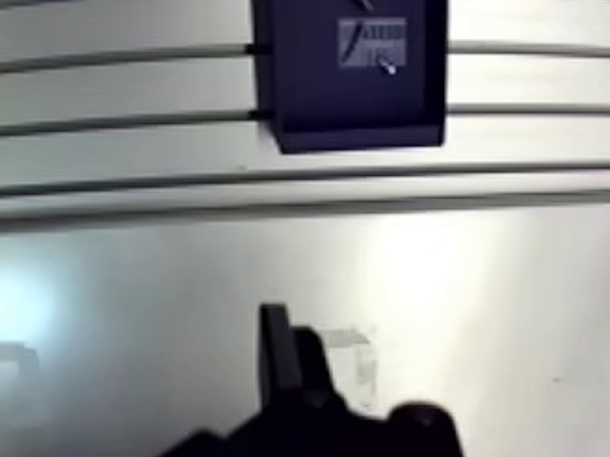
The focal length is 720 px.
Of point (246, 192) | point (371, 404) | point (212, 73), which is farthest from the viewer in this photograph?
point (371, 404)

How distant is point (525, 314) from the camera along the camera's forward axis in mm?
634

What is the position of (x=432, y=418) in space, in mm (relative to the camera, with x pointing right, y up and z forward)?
(23, -33, 121)

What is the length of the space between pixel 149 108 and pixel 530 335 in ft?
1.314

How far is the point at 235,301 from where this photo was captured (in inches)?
23.03

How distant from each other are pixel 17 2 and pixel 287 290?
31.2 cm

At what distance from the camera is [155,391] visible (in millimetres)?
612

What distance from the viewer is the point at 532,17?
0.526m

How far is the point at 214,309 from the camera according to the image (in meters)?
0.584

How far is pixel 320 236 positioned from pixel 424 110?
0.129 metres

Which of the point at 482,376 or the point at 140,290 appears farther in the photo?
the point at 482,376

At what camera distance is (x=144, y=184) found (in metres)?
0.543

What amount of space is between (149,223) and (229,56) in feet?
0.467

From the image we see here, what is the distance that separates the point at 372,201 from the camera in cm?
57.5

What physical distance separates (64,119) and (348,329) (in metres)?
0.293

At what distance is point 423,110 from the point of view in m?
0.538

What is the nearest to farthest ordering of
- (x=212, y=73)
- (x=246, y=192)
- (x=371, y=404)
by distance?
(x=212, y=73), (x=246, y=192), (x=371, y=404)

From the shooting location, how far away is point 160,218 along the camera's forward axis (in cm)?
54.6

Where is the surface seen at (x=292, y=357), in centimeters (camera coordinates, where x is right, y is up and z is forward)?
(-0.2, -2.6, 14.1)

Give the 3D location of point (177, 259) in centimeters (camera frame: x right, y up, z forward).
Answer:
(-10.0, -2.4, 55.8)

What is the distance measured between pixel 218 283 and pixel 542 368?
332 millimetres

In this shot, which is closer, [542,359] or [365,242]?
[365,242]

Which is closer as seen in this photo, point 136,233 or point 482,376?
point 136,233
